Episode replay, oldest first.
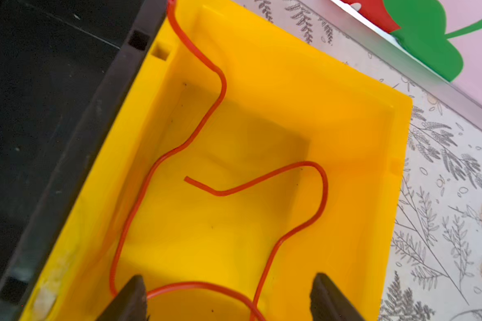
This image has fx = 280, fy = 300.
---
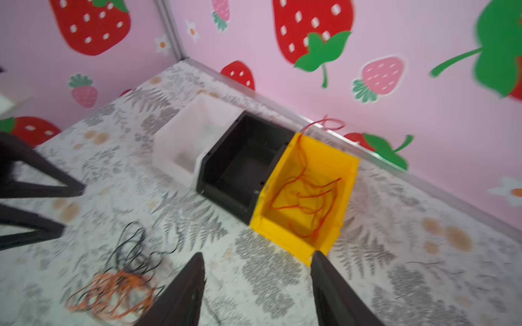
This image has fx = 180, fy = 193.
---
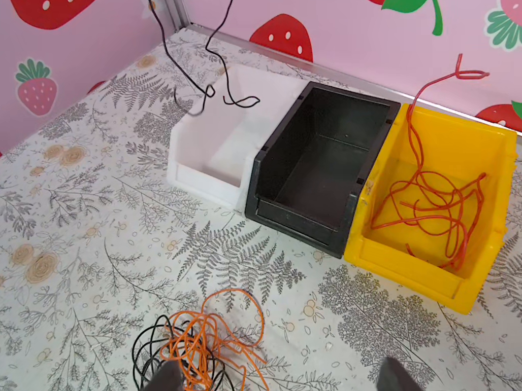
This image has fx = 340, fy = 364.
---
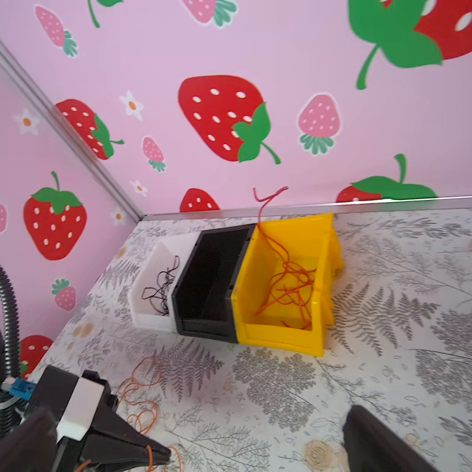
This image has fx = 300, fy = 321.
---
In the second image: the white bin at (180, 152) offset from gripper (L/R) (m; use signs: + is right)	-0.178
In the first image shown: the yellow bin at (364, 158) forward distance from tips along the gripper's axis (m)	0.060
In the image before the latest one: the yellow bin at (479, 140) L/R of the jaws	right
